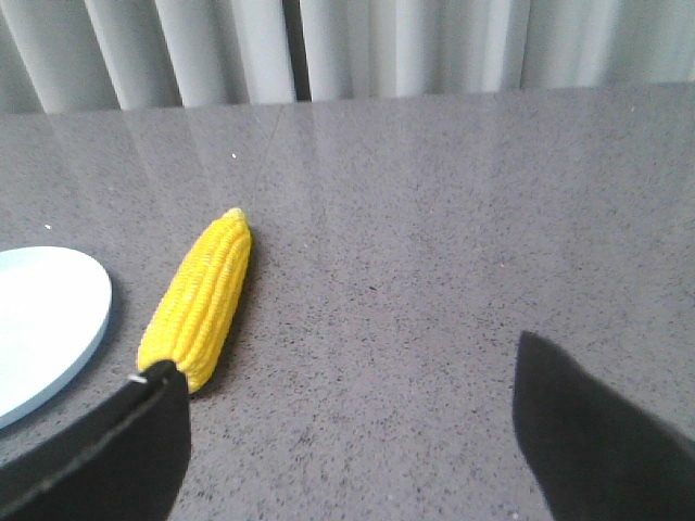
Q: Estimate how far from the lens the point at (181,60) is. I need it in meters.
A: around 0.694 metres
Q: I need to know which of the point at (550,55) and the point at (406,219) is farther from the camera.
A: the point at (550,55)
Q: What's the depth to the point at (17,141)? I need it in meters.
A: around 0.665 metres
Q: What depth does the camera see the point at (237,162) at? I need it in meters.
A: around 0.589 metres
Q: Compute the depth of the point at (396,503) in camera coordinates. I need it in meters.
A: around 0.291 metres
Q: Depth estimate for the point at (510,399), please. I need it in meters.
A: around 0.335 metres
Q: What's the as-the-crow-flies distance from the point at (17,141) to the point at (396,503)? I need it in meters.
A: around 0.631 metres
